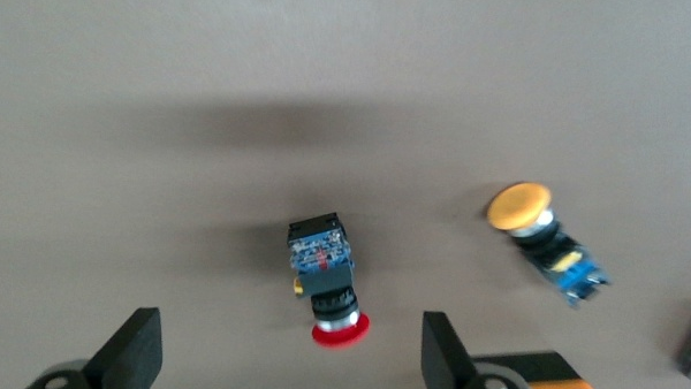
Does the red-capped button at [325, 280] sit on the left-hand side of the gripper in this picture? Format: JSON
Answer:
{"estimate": false}
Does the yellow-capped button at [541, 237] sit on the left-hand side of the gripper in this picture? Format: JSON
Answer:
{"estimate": false}
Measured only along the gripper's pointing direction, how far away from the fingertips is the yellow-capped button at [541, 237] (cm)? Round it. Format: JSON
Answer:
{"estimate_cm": 11}
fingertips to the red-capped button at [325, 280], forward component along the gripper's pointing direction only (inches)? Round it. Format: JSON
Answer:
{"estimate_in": 4}
